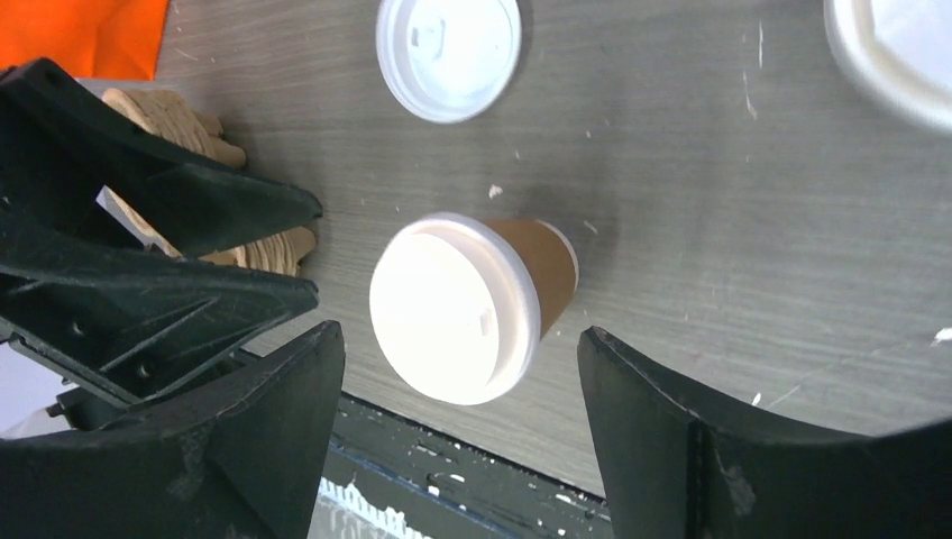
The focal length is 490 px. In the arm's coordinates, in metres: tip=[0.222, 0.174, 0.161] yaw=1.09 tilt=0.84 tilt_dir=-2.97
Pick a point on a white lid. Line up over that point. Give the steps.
White lid: at (447, 39)
Where the gripper would land: (617, 253)
Gap right in the picture ≈ -0.106 m
Gap up in the picture ≈ 0.121 m
Picture right, in the arm's axes = (cos(yaw), sin(yaw)) = (cos(1.09), sin(1.09)) = (0.462, 0.887)
Picture up, in the arm's axes = (-sin(yaw), cos(yaw)) = (-0.887, 0.462)
Move = gap right * picture right + gap up * picture up = -0.106 * (0.462, 0.887) + 0.121 * (-0.887, 0.462) = (-0.156, -0.038) m
Target = tip + move = (0.222, 0.174) + (-0.156, -0.038) = (0.066, 0.136) m
Distance to move = sqrt((-0.156)^2 + (-0.038)^2) = 0.161 m
Lined up before moving (within 0.02 m)? 0.161 >= 0.02, so no
